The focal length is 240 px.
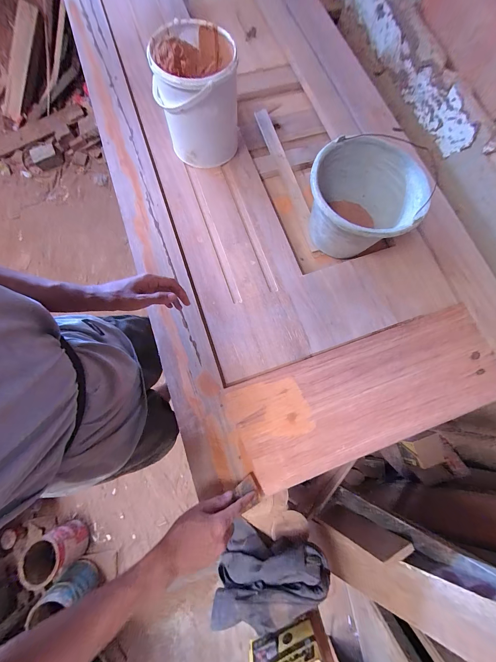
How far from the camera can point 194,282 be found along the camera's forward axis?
1.821ft

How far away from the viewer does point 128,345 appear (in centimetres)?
57.2

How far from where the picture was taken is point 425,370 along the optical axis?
0.524 m

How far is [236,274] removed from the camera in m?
0.562

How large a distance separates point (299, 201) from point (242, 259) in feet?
0.837

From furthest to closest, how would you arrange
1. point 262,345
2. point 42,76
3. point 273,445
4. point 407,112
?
point 42,76 > point 407,112 > point 262,345 > point 273,445

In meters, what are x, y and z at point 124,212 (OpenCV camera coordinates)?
(-0.311, -0.299, 0.595)

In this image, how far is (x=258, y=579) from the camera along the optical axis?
497 millimetres

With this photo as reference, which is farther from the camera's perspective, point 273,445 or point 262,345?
point 262,345

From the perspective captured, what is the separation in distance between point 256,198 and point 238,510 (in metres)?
0.692

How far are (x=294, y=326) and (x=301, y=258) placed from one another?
0.667ft

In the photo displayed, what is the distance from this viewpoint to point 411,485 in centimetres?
102.1

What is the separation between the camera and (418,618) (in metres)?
0.547

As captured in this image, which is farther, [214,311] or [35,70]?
[35,70]

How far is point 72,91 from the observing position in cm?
167.2

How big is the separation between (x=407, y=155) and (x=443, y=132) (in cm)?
44.9

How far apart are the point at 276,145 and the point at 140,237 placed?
476mm

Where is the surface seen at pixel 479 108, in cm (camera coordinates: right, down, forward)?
(64.3, -61.8, 64.5)

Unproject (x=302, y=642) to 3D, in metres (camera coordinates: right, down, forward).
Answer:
(0.106, 0.600, 0.465)

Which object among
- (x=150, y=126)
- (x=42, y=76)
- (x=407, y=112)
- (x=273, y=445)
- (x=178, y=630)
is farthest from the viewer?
(x=42, y=76)

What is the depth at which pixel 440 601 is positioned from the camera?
0.512 metres

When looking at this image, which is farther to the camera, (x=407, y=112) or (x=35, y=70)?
(x=35, y=70)

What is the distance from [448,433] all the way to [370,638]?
0.900 metres
